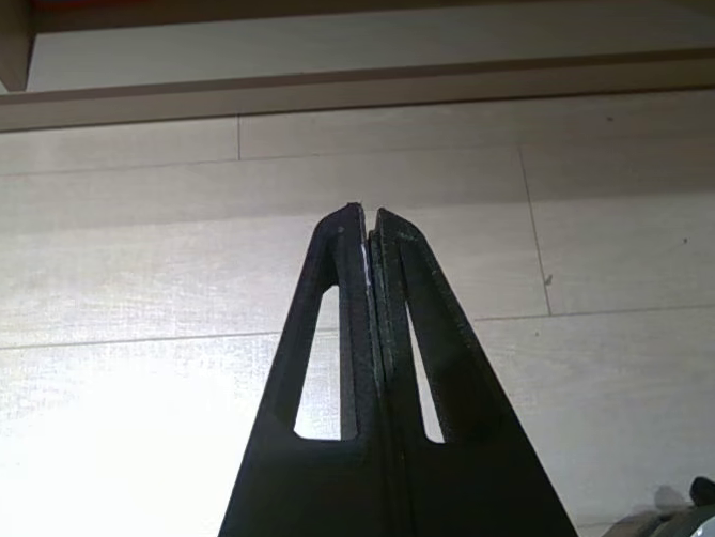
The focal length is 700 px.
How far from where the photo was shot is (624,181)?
0.764 m

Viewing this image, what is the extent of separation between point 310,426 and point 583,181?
38.9 cm

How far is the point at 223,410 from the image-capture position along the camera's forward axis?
2.181ft

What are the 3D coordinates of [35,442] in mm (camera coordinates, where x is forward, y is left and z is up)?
(647, 309, -167)

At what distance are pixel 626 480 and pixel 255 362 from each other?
364mm

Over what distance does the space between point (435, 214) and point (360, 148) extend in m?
0.111

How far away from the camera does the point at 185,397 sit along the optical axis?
66.7 cm

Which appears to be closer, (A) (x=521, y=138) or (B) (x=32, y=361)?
(B) (x=32, y=361)

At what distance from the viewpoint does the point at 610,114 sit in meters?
0.791

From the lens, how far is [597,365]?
2.285 ft

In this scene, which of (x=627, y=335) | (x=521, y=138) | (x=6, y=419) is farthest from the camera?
(x=521, y=138)

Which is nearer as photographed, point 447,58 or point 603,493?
point 603,493

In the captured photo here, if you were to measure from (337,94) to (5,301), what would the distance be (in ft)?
1.342

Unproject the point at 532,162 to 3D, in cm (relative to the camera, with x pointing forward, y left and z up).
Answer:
(76.8, -18.8, 11.6)

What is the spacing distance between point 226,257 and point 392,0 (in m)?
0.324

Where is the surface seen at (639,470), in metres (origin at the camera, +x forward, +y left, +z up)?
(0.664, -0.259, -0.186)

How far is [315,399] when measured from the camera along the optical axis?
2.145ft

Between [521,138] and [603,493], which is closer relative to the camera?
[603,493]

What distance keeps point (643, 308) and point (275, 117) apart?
0.436 metres

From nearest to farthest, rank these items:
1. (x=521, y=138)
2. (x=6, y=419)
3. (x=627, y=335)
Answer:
(x=6, y=419)
(x=627, y=335)
(x=521, y=138)

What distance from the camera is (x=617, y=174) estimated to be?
0.766 meters

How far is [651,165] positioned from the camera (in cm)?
77.1

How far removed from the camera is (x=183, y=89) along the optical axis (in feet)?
2.331
